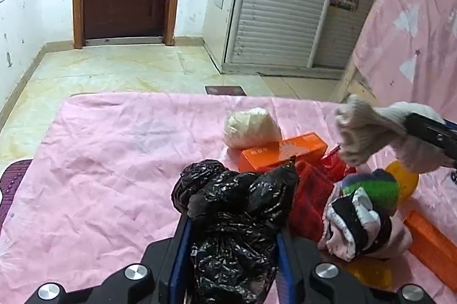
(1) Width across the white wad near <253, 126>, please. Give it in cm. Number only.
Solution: 3.4
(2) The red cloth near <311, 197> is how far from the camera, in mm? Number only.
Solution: 199
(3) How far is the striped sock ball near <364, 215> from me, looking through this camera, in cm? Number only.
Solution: 16.0
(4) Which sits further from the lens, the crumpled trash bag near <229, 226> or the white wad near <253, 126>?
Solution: white wad
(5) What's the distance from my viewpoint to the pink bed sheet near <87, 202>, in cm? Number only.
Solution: 20.8
